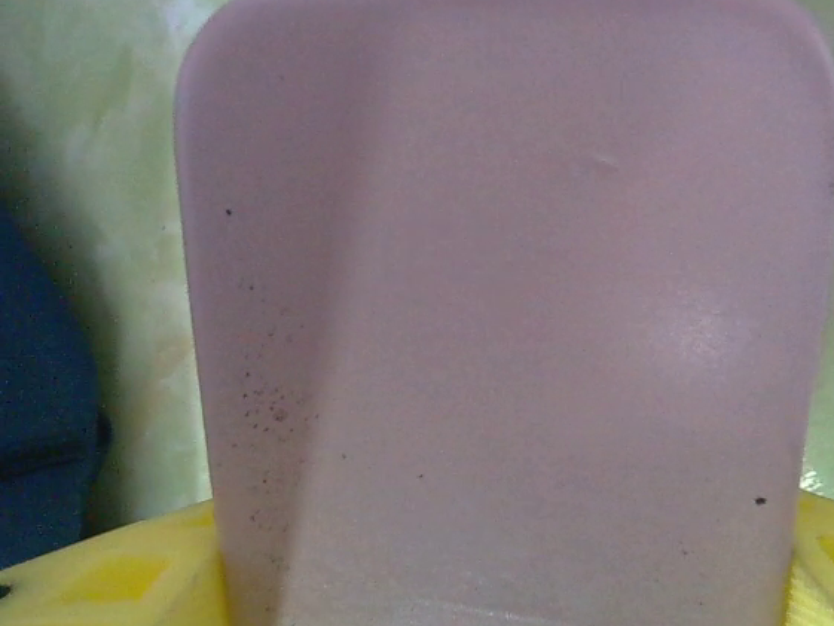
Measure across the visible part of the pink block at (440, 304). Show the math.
Real span ~ 6.5 cm
Edge pixels: (191, 304), (825, 304)
Apparent span = 825 - 191 = 634 px
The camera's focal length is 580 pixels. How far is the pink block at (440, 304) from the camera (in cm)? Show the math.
Distance = focal length * real span / apparent span = 580 * 6.5 / 634 = 5.9 cm
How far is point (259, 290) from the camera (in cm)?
6.0
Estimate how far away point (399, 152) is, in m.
0.056
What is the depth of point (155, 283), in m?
0.148
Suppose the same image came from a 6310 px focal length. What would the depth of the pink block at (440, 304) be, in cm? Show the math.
Distance = focal length * real span / apparent span = 6310 * 6.5 / 634 = 64.7 cm
